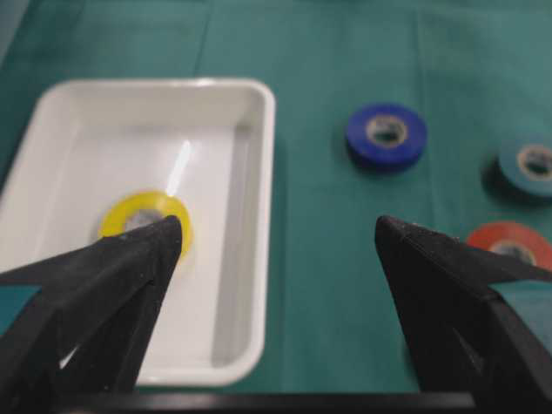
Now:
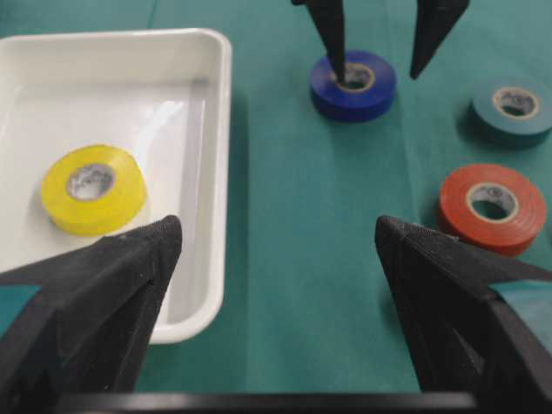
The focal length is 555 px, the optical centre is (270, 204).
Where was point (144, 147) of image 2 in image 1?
[191, 192]
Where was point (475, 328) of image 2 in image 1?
on the gripper
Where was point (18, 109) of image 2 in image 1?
[76, 149]
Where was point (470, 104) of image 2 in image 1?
[496, 160]
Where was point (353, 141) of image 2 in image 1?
[385, 193]
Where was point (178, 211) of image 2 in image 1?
[221, 253]
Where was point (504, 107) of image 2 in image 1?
[528, 166]
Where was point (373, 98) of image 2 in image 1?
[405, 152]
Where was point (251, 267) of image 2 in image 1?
[287, 312]
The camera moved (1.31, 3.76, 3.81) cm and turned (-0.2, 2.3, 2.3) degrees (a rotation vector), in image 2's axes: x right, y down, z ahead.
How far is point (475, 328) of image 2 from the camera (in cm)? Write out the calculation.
Match in image 1: it moves with the camera, so can't triangulate
Estimated depth ≈ 10.2 cm
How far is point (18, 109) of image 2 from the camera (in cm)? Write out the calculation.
Match in image 1: (76, 149)
Lens distortion: small
Corrected for the turn = (76, 149) rotated by (0.2, -2.3, -2.3) degrees = (48, 155)
Parallax in y = 155 − 109 = 46 px
Pixels from centre = 155 − 204 = -49 px
Depth = (focal length × move down − pixels from centre × move ahead) ÷ parallax = (555 × 3.76 − (-49) × 3.81) ÷ 46 = (2086.8 − (-186.69)) ÷ 46 = 2273.49 ÷ 46 = 49.4 cm
